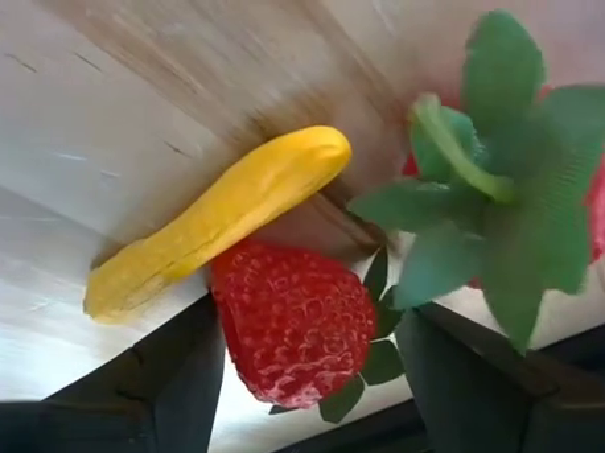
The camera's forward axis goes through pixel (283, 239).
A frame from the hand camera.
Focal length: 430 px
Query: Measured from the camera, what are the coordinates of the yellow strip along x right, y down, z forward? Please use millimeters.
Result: (-12, -4, 78)
